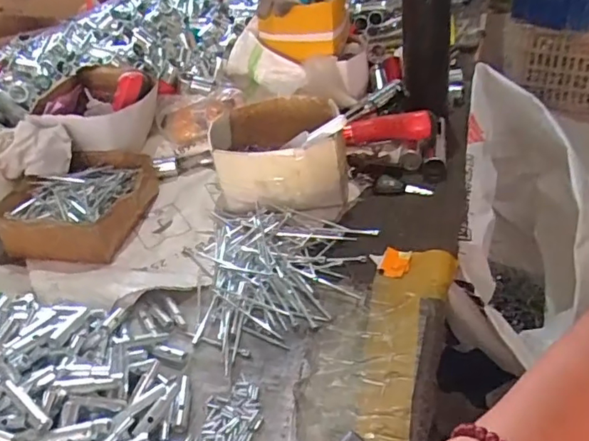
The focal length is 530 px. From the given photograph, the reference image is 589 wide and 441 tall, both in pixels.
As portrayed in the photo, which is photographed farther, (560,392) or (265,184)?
(265,184)

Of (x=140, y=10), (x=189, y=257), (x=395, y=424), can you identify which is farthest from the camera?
(x=140, y=10)

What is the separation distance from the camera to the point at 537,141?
883 millimetres

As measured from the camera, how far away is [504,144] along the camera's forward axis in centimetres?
88.4

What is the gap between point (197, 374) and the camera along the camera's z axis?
47.8 centimetres

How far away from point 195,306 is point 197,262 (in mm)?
72

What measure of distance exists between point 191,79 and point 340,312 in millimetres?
482

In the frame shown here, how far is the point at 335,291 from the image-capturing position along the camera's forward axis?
541 mm

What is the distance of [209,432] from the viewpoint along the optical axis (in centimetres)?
42.7

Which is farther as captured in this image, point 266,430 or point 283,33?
point 283,33

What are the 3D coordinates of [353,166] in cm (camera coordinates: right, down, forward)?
(7.8, -7.1, 70.8)

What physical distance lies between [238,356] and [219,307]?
6.5 centimetres

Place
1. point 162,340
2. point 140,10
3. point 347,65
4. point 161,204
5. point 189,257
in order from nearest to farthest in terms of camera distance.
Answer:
1. point 162,340
2. point 189,257
3. point 161,204
4. point 347,65
5. point 140,10

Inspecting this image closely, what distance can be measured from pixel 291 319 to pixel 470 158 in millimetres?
359

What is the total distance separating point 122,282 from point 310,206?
0.794ft

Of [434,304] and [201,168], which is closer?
[434,304]

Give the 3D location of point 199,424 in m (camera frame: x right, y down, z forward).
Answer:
(-0.079, 0.170, 0.437)

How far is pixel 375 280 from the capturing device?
54.3 cm

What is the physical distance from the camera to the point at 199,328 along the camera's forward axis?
520 mm

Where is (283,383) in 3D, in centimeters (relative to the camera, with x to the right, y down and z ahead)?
(-1.0, 14.1, 45.6)

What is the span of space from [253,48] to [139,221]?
322 mm

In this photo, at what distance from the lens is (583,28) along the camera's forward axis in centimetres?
194.2

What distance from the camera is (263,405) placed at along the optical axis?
0.441m
